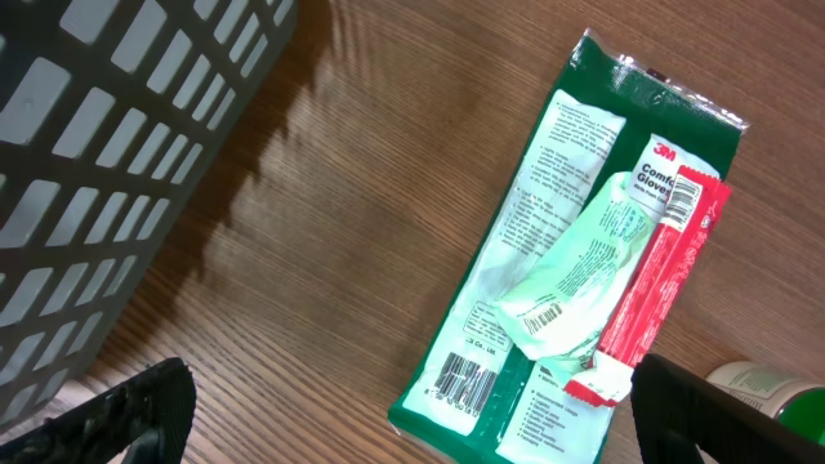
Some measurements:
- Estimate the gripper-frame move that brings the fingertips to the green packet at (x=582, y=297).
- right 9.9 cm / down 6.9 cm / forward 13.3 cm
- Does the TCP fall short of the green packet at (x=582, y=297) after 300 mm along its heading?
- no
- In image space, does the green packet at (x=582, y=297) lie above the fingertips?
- yes
